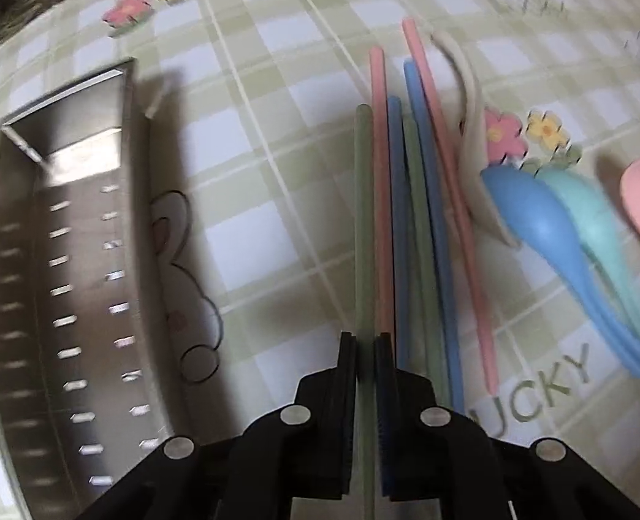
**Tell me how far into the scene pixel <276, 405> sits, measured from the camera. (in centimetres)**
approx. 15.1 centimetres

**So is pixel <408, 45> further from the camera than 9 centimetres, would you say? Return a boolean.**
true

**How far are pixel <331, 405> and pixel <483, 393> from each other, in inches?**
approx. 3.8 inches

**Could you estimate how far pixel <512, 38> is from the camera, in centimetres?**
approx. 21.3 centimetres

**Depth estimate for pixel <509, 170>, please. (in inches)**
approx. 6.6 inches

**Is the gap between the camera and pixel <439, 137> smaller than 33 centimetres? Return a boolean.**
true

